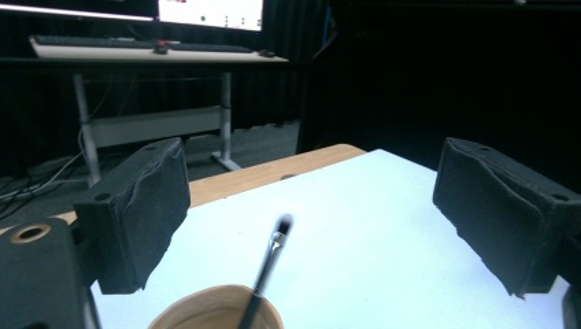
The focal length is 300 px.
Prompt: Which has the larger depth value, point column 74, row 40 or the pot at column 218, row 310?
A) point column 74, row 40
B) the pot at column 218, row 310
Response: A) point column 74, row 40

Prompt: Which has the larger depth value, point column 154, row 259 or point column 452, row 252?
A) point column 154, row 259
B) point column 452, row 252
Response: B) point column 452, row 252

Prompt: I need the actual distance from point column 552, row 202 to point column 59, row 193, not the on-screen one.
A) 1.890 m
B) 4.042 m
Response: A) 1.890 m

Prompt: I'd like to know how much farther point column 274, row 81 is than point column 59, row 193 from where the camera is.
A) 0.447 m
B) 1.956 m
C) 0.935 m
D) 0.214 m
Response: C) 0.935 m

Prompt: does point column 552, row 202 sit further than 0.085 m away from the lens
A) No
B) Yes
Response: A) No

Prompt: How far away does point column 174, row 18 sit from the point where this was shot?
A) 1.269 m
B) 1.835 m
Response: A) 1.269 m

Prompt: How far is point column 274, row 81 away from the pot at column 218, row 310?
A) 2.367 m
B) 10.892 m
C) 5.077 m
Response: A) 2.367 m

